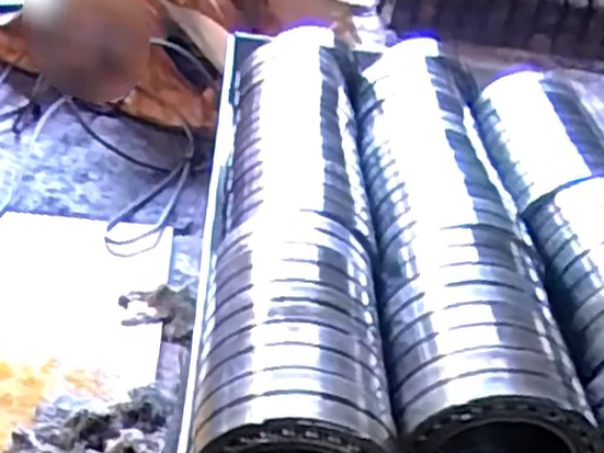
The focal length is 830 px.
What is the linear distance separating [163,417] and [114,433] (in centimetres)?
6.4

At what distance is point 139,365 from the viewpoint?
1277 mm

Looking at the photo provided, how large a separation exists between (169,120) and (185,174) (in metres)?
0.264

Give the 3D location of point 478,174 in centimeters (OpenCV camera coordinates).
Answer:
(24.5, -7.2, 120.3)

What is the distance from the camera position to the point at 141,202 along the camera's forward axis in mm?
1602

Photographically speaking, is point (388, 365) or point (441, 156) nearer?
point (388, 365)

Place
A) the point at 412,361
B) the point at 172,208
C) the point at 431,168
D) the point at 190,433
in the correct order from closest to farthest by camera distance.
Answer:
the point at 190,433, the point at 412,361, the point at 431,168, the point at 172,208

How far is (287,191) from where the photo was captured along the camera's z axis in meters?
1.103

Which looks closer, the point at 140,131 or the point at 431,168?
the point at 431,168

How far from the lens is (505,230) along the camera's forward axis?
1.085m

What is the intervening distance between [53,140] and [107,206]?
14.03 inches

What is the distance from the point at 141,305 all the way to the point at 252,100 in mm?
389

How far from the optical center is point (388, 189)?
122.5cm

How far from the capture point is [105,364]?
4.248 ft

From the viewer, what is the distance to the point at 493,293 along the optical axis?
958 millimetres

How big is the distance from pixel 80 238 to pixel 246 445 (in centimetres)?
79.9

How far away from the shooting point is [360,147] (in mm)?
1379

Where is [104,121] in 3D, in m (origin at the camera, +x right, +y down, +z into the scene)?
(-0.479, -0.256, 1.985)

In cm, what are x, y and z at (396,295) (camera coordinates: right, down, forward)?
(11.0, 8.2, 99.8)

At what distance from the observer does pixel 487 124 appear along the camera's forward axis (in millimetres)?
1504

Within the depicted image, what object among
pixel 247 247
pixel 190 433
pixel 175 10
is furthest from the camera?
pixel 175 10

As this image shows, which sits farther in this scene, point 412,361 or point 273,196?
point 273,196

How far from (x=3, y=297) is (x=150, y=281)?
262 millimetres
